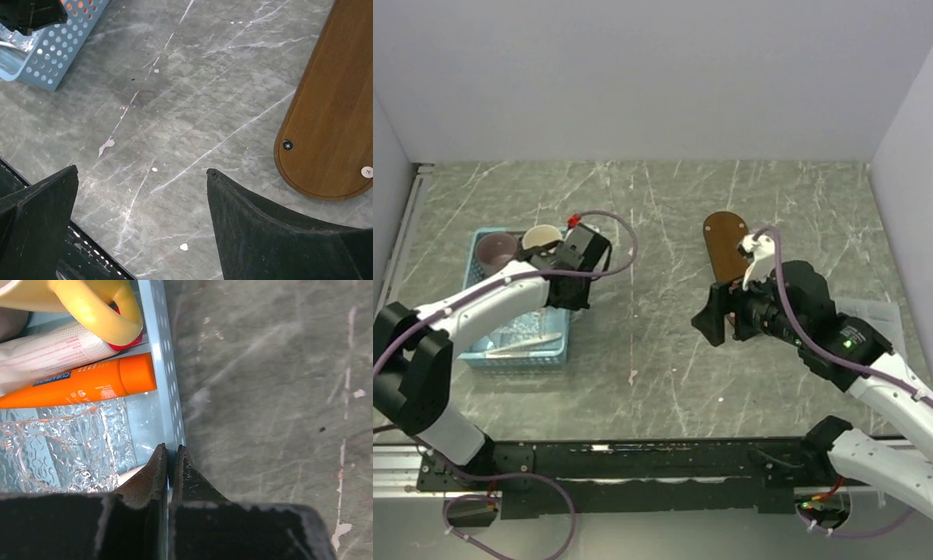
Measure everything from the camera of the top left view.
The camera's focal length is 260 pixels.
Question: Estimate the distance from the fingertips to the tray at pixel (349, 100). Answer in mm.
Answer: 255 mm.

